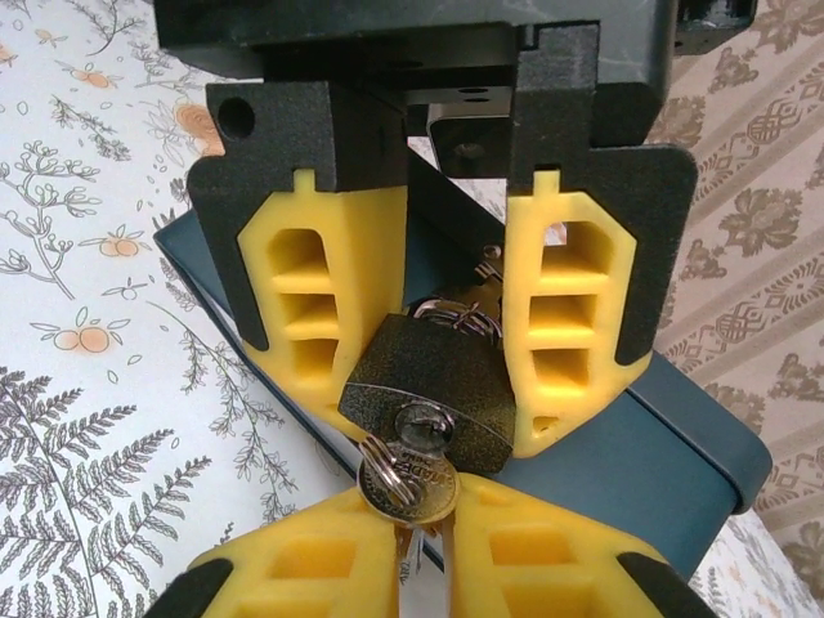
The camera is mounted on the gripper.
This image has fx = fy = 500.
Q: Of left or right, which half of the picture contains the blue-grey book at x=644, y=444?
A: right
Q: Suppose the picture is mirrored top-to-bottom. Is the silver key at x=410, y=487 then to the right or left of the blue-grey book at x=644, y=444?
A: left
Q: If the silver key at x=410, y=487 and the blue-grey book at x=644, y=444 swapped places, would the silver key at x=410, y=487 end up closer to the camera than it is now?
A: no
